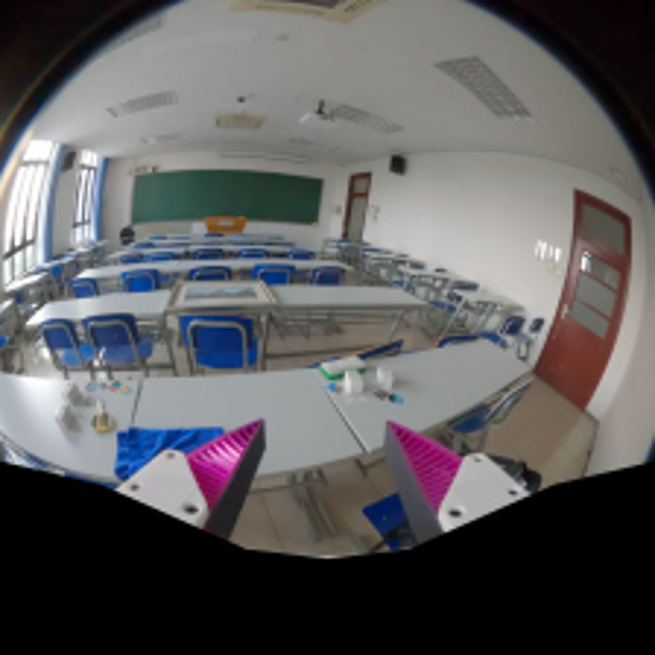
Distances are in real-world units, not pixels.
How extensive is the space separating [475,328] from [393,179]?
3941 millimetres

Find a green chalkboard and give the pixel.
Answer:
[223, 197]

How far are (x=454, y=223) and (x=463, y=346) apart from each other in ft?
11.996

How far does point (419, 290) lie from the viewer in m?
4.625

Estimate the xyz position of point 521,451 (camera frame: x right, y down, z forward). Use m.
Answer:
(1.645, 1.062, 1.467)

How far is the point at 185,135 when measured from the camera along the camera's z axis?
11.579 ft

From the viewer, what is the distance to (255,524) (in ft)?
3.011

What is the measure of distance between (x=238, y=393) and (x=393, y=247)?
18.136 ft

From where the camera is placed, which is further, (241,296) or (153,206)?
(153,206)

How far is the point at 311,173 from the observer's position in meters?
6.700

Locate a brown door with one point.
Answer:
(595, 293)

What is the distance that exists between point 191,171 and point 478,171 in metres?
6.622

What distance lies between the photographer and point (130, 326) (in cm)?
102.1

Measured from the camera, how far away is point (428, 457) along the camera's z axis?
0.341ft

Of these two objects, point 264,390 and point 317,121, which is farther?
point 317,121

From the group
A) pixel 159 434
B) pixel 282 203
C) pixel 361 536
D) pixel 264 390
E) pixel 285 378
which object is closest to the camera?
pixel 159 434

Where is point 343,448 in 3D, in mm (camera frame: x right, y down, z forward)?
(40, 310, 598)

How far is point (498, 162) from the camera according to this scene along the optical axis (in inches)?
109.07

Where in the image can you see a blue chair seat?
(384,521)

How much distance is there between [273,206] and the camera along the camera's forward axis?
6642mm
